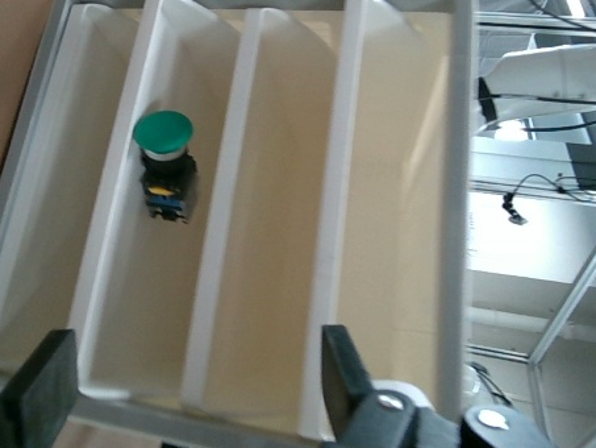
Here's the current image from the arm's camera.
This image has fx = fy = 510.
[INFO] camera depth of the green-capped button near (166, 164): 34 cm
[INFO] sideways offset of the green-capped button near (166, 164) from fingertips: left by 3 cm
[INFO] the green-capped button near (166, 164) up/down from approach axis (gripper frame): up by 4 cm
